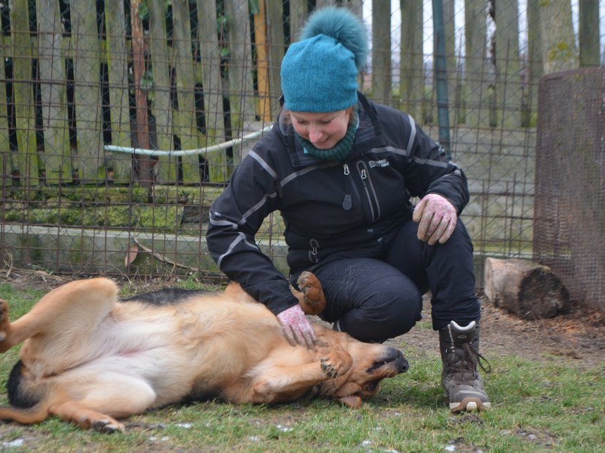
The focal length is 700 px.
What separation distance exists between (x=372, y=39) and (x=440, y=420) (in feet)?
16.1

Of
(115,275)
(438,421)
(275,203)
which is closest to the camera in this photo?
(438,421)

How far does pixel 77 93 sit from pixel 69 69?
1.19ft

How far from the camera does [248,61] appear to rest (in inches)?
285

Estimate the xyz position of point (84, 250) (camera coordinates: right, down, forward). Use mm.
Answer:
(-2194, 237, 6994)

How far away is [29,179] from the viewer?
6948 millimetres

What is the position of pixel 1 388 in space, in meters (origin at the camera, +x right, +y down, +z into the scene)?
(-1.67, 0.90, 3.85)

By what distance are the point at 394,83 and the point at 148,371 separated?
4.72 meters

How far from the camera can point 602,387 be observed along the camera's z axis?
425cm

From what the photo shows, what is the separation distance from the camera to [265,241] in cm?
705

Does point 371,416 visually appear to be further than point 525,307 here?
No

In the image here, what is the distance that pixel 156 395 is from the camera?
3.67 metres

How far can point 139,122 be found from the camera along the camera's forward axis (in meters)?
7.25

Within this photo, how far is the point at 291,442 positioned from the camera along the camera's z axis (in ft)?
10.3

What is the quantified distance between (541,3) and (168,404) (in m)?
5.15

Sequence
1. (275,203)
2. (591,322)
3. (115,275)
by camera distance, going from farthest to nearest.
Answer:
1. (115,275)
2. (591,322)
3. (275,203)

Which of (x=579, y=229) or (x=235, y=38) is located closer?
(x=579, y=229)

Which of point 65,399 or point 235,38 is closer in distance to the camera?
point 65,399

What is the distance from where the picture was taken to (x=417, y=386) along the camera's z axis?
4307 millimetres

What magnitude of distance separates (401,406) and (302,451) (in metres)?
1.01

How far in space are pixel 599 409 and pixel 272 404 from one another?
1.80 meters

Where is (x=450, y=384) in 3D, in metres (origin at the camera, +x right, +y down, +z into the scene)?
(0.81, 0.86, 3.79)

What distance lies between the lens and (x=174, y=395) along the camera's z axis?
3722 millimetres
